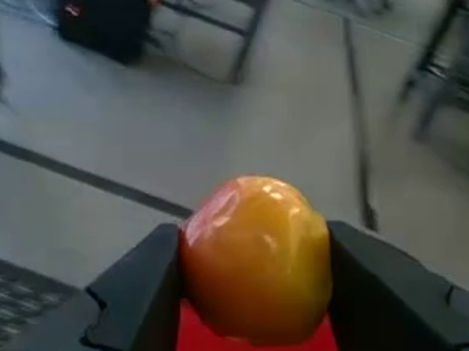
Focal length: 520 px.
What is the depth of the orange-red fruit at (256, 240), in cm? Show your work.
Real size ≈ 2.9 cm
Opposite edges: (256, 177), (256, 343)
Apparent size = 343 − 177 = 166 px
Distance = focal length × real size ÷ apparent size = 520 × 2.9 ÷ 166 = 9.1 cm
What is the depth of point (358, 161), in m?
2.748
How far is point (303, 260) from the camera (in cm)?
8.9
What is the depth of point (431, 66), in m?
3.589
